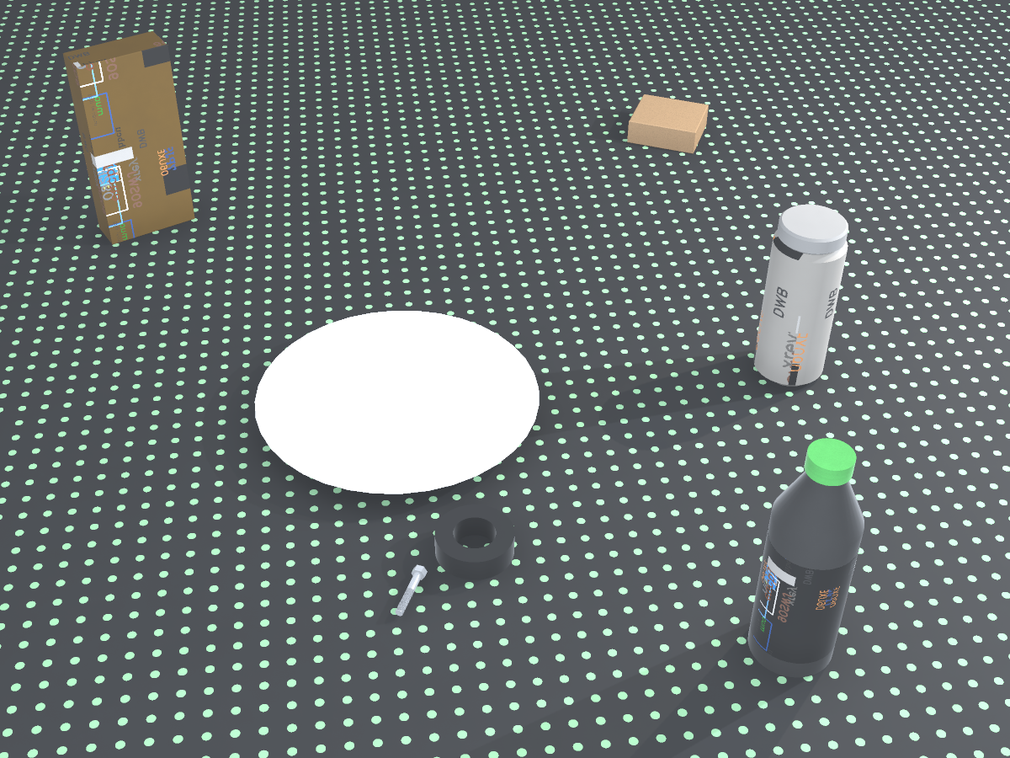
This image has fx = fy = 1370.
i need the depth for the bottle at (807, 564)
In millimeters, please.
874
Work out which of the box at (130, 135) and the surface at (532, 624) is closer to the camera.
surface at (532, 624)
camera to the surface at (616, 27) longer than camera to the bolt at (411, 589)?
yes
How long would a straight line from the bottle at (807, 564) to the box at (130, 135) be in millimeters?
769
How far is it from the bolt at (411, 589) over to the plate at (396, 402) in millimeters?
214
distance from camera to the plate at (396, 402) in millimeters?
1158
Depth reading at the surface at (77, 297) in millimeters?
1275
